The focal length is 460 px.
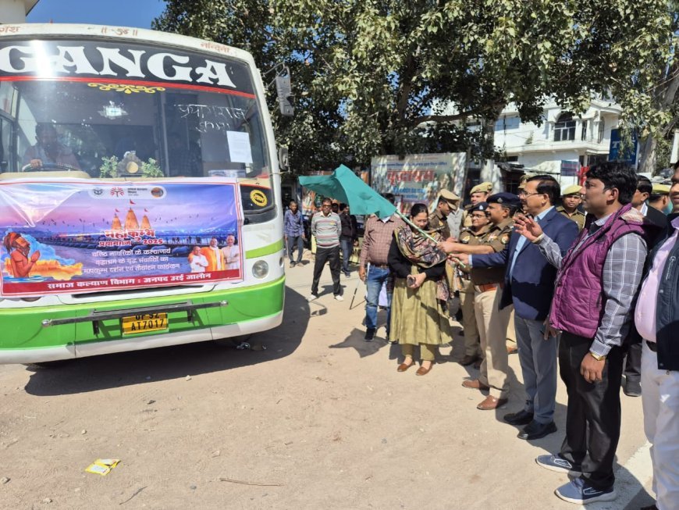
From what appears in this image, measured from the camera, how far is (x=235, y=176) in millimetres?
4523

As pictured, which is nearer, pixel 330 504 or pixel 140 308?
pixel 330 504

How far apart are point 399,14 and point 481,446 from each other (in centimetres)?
838

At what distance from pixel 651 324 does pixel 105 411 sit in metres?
4.00

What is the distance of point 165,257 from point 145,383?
1.34m

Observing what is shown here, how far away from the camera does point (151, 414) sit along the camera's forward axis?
3826mm

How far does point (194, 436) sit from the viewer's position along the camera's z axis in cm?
347

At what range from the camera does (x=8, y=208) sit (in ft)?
11.9

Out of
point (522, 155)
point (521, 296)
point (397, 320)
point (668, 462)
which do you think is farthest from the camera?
point (522, 155)

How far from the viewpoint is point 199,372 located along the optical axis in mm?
4707

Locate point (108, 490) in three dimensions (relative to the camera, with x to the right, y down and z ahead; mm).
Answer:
(-1453, 1475, 2871)

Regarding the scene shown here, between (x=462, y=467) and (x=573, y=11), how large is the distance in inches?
309

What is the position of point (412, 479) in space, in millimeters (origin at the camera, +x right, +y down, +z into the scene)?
(471, 1446, 2953)

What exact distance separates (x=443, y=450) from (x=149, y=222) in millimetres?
3012

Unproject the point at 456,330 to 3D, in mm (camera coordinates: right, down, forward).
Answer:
(1561, 1013, 6117)

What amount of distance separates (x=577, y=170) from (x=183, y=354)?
73.5 feet

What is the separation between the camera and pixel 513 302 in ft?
10.9

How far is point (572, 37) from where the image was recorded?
26.1 feet

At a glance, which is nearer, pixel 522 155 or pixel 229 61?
pixel 229 61

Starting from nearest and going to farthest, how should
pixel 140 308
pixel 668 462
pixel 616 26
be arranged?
pixel 668 462, pixel 140 308, pixel 616 26

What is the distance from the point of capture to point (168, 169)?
14.1 ft

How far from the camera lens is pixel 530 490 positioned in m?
2.83

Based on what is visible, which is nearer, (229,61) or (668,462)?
(668,462)
